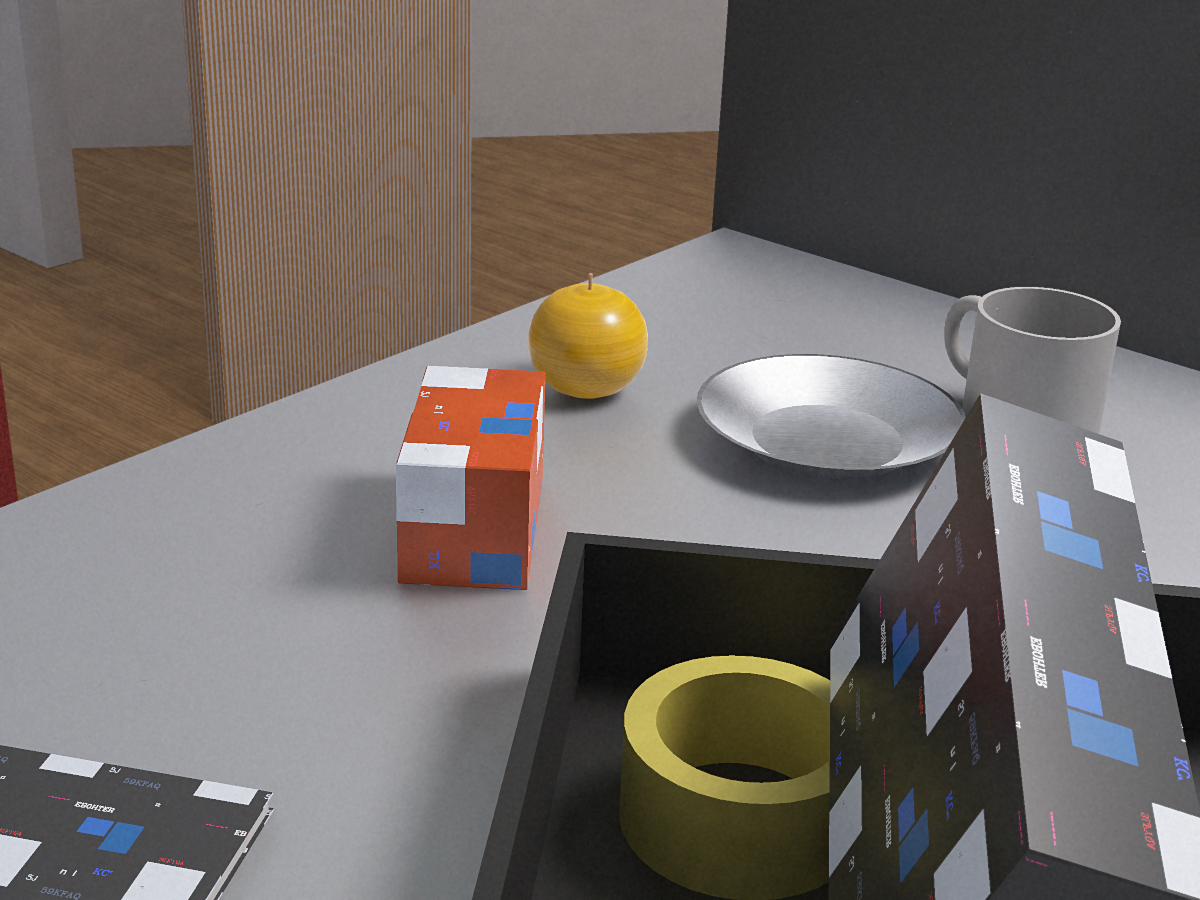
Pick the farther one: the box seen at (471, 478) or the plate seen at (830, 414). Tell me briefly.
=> The plate.
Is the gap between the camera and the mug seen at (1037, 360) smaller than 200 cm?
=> Yes.
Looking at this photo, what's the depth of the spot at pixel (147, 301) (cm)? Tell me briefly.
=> Close to 318.5 cm.
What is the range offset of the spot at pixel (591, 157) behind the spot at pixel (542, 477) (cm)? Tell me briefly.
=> by 312.3 cm
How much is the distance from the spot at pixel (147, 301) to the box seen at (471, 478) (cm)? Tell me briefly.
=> Roughly 247.8 cm in a straight line.
